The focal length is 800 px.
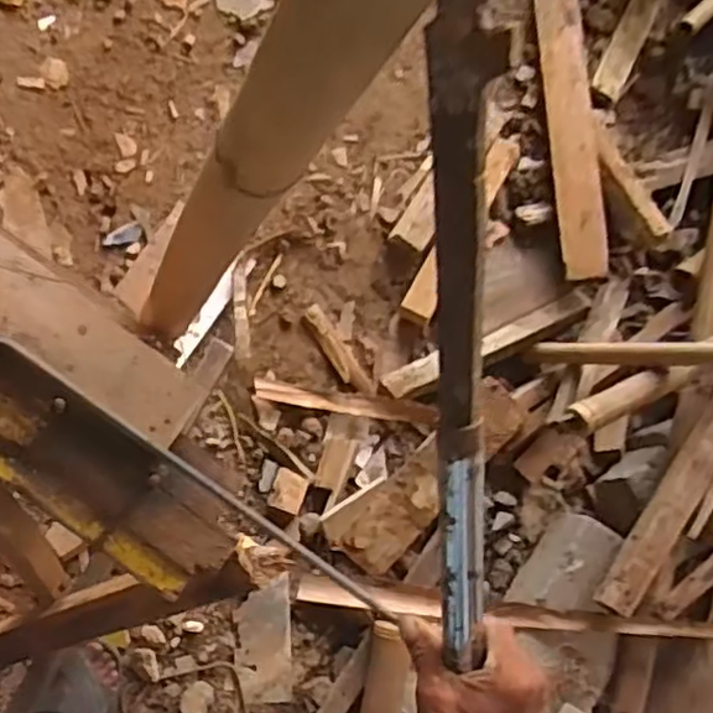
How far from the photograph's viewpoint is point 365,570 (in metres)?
1.404

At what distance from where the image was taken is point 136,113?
1.468 m

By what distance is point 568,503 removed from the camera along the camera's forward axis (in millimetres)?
1536

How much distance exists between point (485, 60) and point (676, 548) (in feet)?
3.930

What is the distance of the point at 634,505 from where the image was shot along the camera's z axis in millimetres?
1497

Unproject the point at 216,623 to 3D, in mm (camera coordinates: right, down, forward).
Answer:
(-242, 463, 1320)

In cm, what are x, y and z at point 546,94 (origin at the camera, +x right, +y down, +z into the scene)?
(30.7, -44.0, 168.0)

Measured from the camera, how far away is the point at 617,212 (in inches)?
63.01

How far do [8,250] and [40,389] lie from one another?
0.334 feet

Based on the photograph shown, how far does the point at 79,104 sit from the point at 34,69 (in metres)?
0.094

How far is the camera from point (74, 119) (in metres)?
1.433

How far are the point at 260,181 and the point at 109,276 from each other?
934 mm

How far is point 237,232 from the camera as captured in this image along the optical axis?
2.125ft

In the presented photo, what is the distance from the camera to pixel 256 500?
1.394m

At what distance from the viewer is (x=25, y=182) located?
53.85 inches

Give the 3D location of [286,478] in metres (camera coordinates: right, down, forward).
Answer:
(-0.126, 0.215, 1.388)
